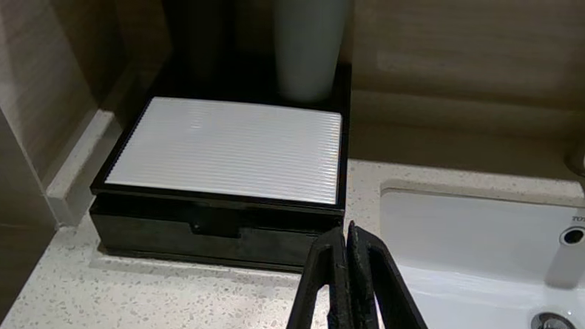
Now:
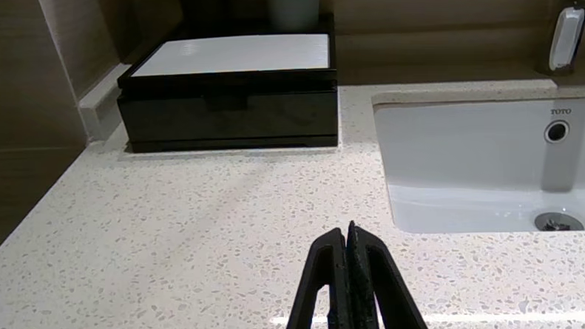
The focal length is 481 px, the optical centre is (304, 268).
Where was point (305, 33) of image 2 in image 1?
[316, 109]
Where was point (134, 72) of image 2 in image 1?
[110, 174]
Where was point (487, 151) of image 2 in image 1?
[497, 244]
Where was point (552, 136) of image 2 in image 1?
[567, 239]
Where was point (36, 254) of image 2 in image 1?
out of view
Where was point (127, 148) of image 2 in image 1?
[101, 247]
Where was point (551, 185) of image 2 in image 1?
[555, 282]
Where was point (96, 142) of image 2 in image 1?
[66, 228]
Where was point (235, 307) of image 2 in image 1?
out of view
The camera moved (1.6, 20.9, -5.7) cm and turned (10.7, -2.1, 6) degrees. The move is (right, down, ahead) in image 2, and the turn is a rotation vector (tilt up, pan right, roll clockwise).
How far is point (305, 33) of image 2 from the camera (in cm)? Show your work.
In image 1: (316, 109)
Lens distortion: small
With the camera's turn undone = (316, 109) rotated by (-10.7, 2.1, -6) degrees = (321, 202)
Disparity in y = 202 − 33 = 169 px
Pixels from centre = 202 − 268 = -66 px
Depth = (focal length × move down − pixels from centre × move ahead) / disparity = (481 × 20.9 − (-66) × (-5.7)) / 169 = (10052.9 − 376.2) / 169 = 9676.7 / 169 = 57.3 cm
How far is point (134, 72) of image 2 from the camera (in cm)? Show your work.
In image 1: (110, 174)
Lens distortion: small
With the camera's turn undone = (110, 174) rotated by (-10.7, 2.1, -6) degrees = (129, 285)
Disparity in y = 285 − 72 = 213 px
Pixels from centre = 285 − 268 = 17 px
Depth = (focal length × move down − pixels from centre × move ahead) / disparity = (481 × 20.9 − 17 × (-5.7)) / 213 = (10052.9 − (-96.9)) / 213 = 10149.8 / 213 = 47.7 cm
